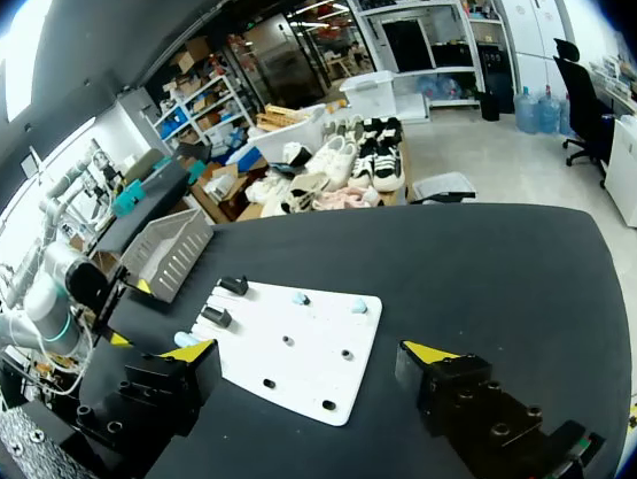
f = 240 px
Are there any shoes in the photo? Yes, there is a pile of shoes in the background.
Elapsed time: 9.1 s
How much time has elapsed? 9.1 seconds
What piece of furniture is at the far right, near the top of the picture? A black office chair
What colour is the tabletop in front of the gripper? Dark grey or black
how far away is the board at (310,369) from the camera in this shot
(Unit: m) Looks like 0.248 metres.
